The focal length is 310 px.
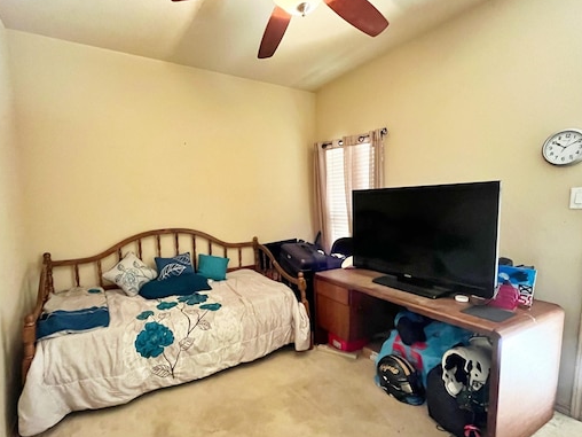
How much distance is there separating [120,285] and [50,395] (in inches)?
37.9

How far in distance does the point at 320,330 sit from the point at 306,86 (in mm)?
2623

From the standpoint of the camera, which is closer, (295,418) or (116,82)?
(295,418)

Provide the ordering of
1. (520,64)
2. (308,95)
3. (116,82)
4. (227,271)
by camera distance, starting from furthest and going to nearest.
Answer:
1. (308,95)
2. (227,271)
3. (116,82)
4. (520,64)

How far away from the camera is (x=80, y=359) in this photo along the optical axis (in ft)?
5.51

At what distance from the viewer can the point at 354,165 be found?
3.20 m

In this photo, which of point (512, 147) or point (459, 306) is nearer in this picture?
point (459, 306)

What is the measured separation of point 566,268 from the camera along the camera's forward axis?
1.87 meters

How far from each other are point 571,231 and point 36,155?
364cm

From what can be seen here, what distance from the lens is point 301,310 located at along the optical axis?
2.50 meters

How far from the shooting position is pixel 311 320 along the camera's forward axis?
2.70 m

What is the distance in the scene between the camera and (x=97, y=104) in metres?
2.57

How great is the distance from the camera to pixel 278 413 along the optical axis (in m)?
1.79

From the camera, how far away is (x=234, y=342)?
217 centimetres

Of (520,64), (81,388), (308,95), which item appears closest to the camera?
(81,388)

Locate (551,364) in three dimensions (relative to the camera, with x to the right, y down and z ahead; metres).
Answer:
(1.40, 0.79, 1.72)

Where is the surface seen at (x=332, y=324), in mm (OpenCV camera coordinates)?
(337, 882, 2539)

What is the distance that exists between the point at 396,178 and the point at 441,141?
0.46 metres

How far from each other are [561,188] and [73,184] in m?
3.38

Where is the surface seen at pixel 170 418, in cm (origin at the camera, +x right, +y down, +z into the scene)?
(-73, 120, 173)

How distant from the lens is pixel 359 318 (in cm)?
247

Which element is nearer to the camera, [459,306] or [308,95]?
[459,306]

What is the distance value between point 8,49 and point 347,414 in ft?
11.2
